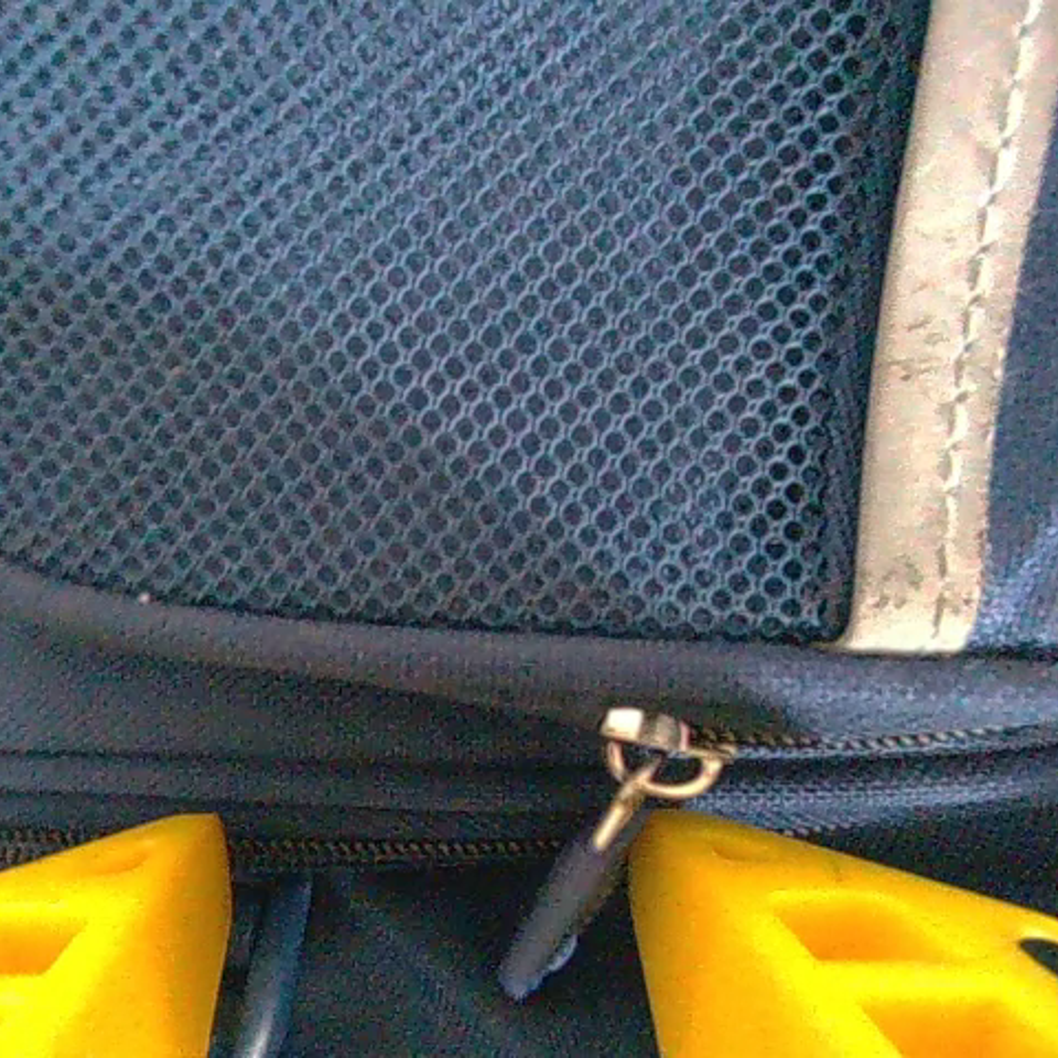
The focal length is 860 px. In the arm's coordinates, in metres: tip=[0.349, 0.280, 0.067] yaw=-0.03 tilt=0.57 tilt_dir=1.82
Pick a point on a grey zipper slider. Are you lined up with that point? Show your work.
Grey zipper slider: pixel (580, 882)
Where the gripper would land: (434, 854)
Offset right in the picture ≈ 0.016 m
Offset up in the picture ≈ -0.002 m
Picture right, in the arm's axes = (cos(yaw), sin(yaw)) = (cos(-0.03), sin(-0.03)) = (1.000, -0.030)
Picture up, in the arm's axes = (-sin(yaw), cos(yaw)) = (0.030, 1.000)
Move = offset right × picture right + offset up × picture up = 0.016 × (1.000, -0.030) + (-0.002) × (0.030, 1.000) = (0.016, -0.002) m
Goal = tip + move = (0.349, 0.280) + (0.016, -0.002) = (0.365, 0.278) m
Length of the move = √(0.016² + (-0.002)²) = 0.016 m
Lined up (within 0.02 m)? 0.016 < 0.02, so yes
